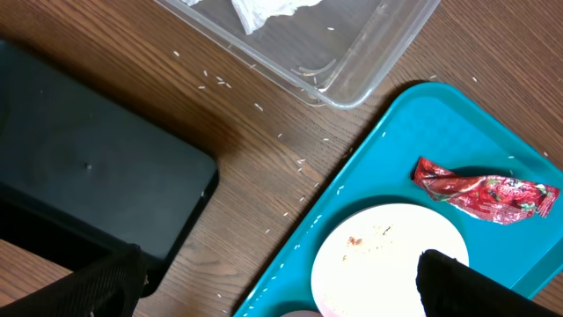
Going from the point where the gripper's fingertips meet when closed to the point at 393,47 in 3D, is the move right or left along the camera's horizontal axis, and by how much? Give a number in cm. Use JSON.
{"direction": "right", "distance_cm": 7.8}

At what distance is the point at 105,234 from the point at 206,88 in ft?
0.69

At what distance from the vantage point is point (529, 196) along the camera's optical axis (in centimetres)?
29.2

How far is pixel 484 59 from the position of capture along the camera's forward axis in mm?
301

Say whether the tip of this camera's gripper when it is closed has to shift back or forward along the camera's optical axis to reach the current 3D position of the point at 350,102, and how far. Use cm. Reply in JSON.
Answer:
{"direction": "forward", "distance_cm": 10.9}

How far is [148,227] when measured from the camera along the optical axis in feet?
1.09

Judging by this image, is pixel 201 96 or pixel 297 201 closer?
pixel 201 96

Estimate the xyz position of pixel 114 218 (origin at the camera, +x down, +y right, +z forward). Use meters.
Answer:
(0.069, -0.194, 0.327)

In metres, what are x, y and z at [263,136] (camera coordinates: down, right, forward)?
(-0.025, -0.021, 0.313)

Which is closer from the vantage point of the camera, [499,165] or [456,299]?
[456,299]

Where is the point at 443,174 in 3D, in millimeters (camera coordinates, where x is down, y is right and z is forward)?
(18, 179, 317)

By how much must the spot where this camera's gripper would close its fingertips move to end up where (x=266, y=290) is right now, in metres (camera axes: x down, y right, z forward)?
(0.130, -0.020, 0.262)

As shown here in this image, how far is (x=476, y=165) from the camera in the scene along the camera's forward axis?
0.33 m

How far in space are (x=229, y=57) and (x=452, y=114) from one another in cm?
24.7

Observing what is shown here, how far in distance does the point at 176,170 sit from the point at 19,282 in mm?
248

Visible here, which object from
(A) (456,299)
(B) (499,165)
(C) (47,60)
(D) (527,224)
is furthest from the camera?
(D) (527,224)

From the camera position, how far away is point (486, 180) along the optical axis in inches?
11.75

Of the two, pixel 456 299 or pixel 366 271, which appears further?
pixel 366 271

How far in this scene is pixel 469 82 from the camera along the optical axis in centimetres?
30.7

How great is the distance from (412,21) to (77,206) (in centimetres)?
37.7

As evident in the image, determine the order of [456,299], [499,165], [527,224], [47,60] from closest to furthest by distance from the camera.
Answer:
[456,299], [47,60], [499,165], [527,224]

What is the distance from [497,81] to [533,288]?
0.26 metres

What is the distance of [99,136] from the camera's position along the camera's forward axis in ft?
1.00

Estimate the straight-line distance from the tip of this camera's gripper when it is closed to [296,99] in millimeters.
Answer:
231

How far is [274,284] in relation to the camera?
356 millimetres

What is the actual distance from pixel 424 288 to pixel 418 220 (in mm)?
261

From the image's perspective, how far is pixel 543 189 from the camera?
0.29 m
